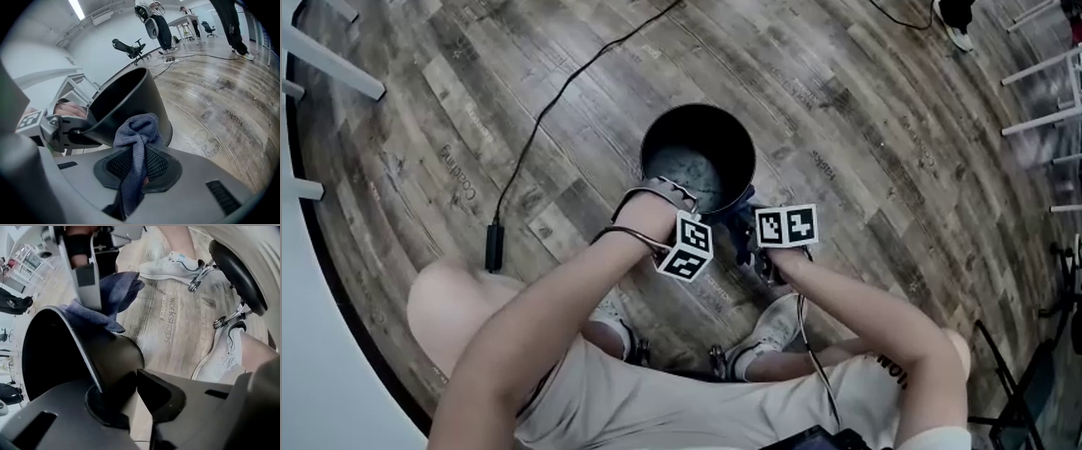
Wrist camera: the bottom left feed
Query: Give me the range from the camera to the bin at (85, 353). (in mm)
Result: The camera is 57 mm from the bin at (85, 353).
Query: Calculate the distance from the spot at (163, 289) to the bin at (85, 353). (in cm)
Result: Somewhere around 38.6 cm.
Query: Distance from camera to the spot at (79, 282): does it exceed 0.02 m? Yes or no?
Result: yes
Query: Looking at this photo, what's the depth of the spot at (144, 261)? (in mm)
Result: Depth: 340 mm.
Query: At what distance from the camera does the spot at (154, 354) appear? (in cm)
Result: About 29.4 cm from the camera.
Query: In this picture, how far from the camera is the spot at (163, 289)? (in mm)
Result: It's roughly 316 mm from the lens.
